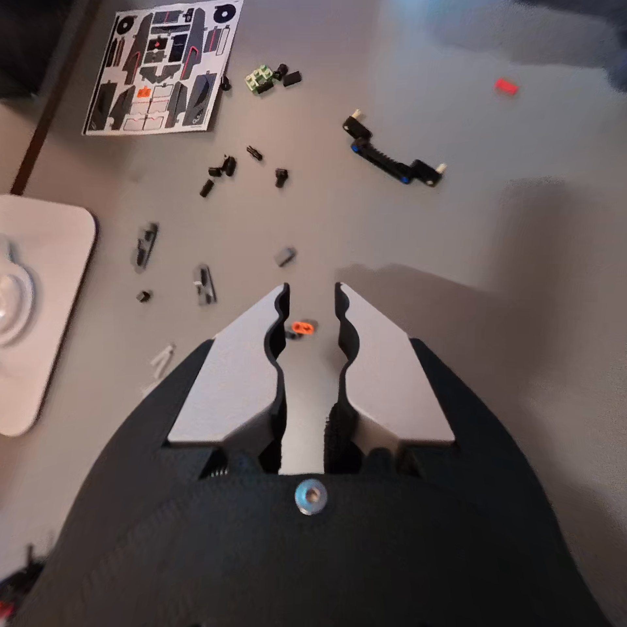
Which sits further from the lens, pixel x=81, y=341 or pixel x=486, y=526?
Pixel x=81, y=341.
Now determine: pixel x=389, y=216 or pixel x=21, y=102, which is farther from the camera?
Pixel x=21, y=102.
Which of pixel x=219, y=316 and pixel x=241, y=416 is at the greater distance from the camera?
Pixel x=219, y=316.
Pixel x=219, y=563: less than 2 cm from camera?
No.
